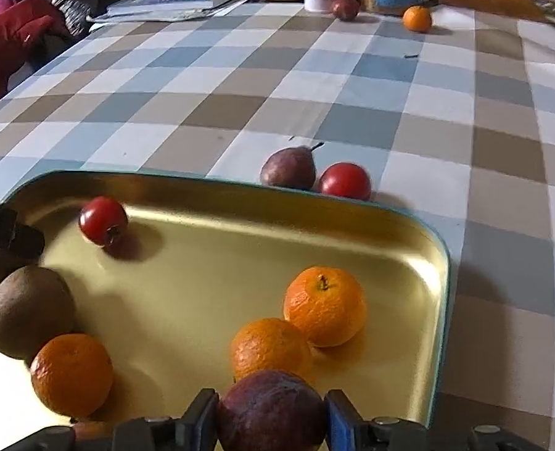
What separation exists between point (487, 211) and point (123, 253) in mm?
250

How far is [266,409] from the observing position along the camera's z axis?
0.118 meters

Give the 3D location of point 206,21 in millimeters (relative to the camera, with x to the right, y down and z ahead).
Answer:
(-107, -317, 656)

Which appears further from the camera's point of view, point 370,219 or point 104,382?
point 370,219

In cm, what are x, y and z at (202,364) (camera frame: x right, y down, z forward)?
(-4.0, 7.3, 23.2)

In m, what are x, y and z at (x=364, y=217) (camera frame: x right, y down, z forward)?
(0.051, -0.005, 0.265)

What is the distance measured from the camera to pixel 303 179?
30.5 cm

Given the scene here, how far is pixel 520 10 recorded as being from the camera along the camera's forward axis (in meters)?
0.592

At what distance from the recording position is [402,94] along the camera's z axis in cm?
42.6

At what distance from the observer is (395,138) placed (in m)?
0.369

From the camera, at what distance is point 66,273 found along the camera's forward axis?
29.3 cm

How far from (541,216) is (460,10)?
426 mm

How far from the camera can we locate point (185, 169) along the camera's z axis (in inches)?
14.39

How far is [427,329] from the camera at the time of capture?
0.749 ft

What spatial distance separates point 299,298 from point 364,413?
2.56 inches

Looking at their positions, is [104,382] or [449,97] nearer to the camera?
[104,382]

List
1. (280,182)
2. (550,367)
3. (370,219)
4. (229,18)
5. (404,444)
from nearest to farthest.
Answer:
1. (404,444)
2. (550,367)
3. (370,219)
4. (280,182)
5. (229,18)

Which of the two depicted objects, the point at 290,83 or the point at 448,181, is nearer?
the point at 448,181

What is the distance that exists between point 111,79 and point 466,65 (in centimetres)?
42.4

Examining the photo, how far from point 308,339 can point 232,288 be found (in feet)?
0.211

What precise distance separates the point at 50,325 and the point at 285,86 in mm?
326

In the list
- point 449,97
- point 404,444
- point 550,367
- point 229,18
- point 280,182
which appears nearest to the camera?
point 404,444

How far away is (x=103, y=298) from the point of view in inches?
10.73
